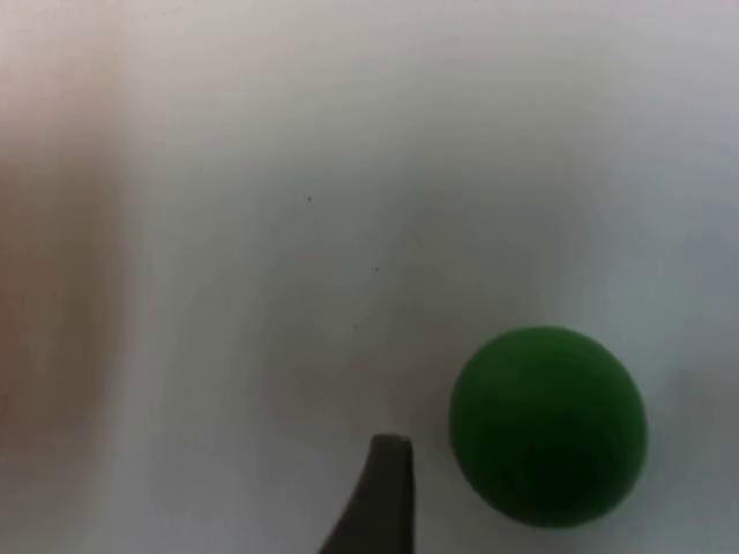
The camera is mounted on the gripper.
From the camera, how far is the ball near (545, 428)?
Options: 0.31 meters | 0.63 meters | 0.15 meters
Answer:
0.15 meters
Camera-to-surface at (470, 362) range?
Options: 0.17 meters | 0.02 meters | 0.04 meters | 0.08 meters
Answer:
0.17 meters
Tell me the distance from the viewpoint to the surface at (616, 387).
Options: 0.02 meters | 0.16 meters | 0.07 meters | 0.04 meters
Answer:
0.16 meters
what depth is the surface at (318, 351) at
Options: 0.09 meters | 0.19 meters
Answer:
0.19 meters
